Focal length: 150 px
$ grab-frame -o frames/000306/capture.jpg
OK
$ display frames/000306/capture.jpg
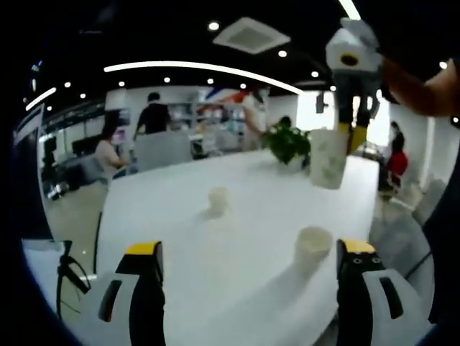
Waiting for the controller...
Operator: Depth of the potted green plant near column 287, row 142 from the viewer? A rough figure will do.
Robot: 0.84 m
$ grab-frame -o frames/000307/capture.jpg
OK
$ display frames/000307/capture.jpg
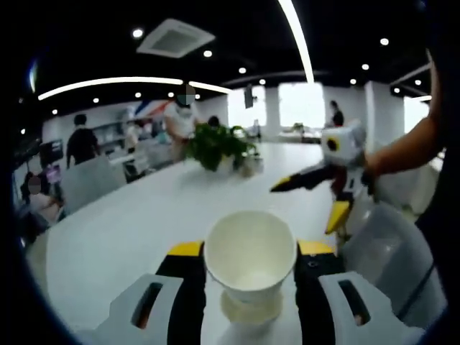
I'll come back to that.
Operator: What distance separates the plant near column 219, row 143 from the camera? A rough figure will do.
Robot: 0.72 m
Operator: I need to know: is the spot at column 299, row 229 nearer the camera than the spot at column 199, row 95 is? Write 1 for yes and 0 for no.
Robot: 1
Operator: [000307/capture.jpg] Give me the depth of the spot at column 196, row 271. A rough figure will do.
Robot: 0.07 m
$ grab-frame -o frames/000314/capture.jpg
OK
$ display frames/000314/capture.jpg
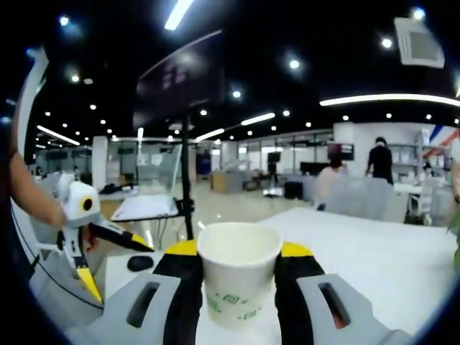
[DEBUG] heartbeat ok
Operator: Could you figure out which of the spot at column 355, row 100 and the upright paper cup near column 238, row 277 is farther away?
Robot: the spot at column 355, row 100
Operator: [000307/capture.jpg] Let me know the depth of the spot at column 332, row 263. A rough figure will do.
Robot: 0.06 m
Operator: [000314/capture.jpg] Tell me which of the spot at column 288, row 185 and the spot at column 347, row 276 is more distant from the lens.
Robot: the spot at column 288, row 185
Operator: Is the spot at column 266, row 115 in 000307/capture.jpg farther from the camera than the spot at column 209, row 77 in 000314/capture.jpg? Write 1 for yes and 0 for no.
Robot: 1
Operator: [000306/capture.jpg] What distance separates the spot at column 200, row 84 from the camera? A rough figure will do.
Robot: 4.66 m
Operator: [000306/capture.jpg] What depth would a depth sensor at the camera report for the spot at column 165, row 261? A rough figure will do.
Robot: 0.30 m
